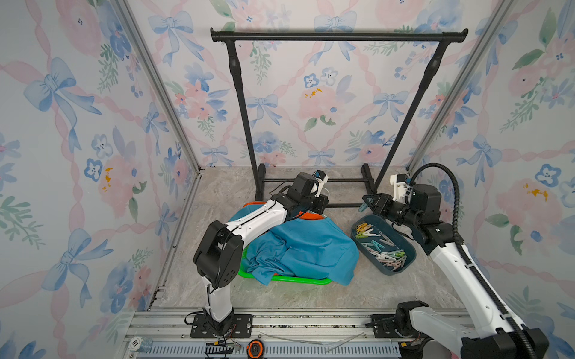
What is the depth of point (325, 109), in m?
1.019
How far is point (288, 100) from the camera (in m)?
0.978
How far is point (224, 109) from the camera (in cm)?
100.7
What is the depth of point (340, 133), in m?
1.113
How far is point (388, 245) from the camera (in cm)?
94.2
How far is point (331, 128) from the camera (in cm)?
108.2
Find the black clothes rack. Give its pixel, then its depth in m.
(370, 188), 1.108 m
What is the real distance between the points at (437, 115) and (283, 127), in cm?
70.5
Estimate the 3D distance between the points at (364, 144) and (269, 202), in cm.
75.3
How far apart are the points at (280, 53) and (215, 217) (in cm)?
73.9
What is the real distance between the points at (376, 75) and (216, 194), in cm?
89.2
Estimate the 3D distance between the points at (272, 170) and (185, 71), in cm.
59.0
